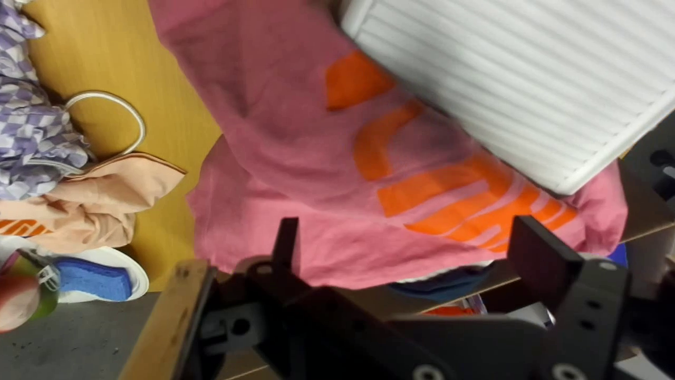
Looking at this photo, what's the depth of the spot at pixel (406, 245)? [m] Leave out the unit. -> 0.230
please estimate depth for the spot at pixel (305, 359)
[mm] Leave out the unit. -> 100
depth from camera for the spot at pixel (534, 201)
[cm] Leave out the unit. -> 20.8
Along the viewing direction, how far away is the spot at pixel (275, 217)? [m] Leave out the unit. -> 0.210
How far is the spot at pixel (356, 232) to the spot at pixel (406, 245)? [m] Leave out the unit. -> 0.031
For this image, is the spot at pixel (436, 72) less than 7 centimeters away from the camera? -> no
